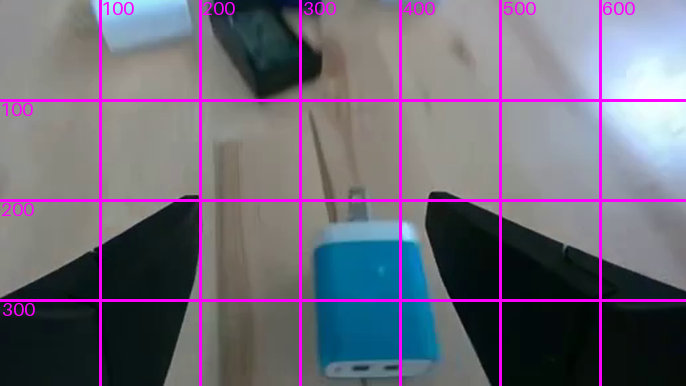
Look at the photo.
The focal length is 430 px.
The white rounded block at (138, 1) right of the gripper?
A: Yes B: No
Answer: B
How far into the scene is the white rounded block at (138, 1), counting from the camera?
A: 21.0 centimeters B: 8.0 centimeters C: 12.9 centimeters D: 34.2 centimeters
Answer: A
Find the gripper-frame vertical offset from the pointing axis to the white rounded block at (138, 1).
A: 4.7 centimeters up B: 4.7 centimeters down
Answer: A
